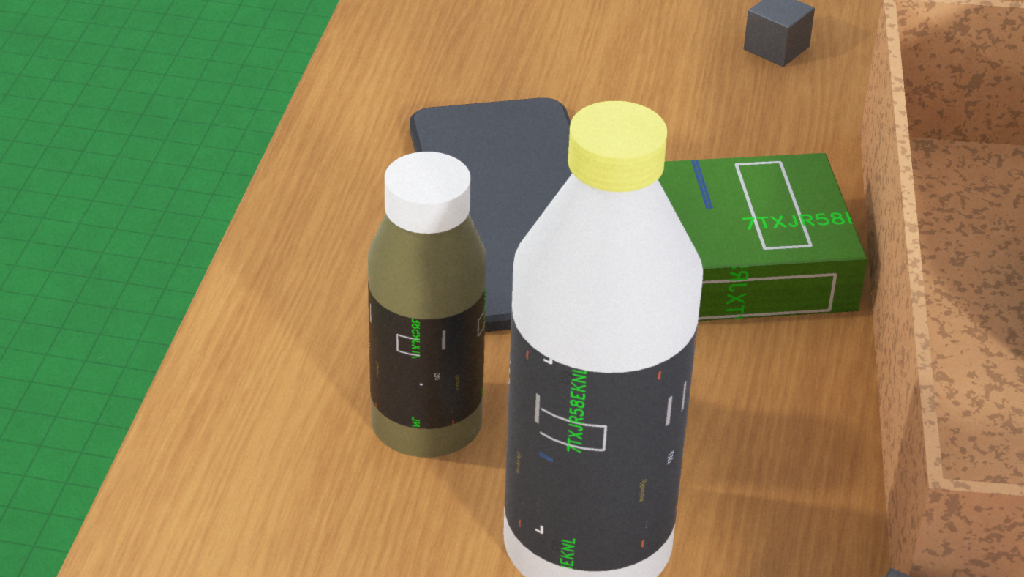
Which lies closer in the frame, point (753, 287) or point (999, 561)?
point (999, 561)

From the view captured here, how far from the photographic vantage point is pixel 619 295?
2.190 ft

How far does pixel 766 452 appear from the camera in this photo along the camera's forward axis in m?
0.81

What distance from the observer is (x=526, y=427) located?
71.5 cm

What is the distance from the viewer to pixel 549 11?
3.414 feet

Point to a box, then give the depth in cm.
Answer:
(768,235), 86.5 cm

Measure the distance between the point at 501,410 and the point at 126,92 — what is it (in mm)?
1690

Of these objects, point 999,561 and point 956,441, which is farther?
point 956,441

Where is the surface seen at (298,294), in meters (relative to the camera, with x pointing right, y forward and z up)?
(-0.087, 0.874, -0.003)

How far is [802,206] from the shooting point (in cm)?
88.1

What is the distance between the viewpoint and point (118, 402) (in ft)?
6.71

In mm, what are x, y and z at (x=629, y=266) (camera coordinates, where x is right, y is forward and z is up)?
(37, 666, 7)

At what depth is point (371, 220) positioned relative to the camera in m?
0.91

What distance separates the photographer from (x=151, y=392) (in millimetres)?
827

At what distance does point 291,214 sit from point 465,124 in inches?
3.67

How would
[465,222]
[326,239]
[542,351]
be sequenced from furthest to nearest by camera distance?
[326,239]
[465,222]
[542,351]

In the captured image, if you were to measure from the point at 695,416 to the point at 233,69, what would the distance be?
172.5 cm

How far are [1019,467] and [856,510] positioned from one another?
67 mm
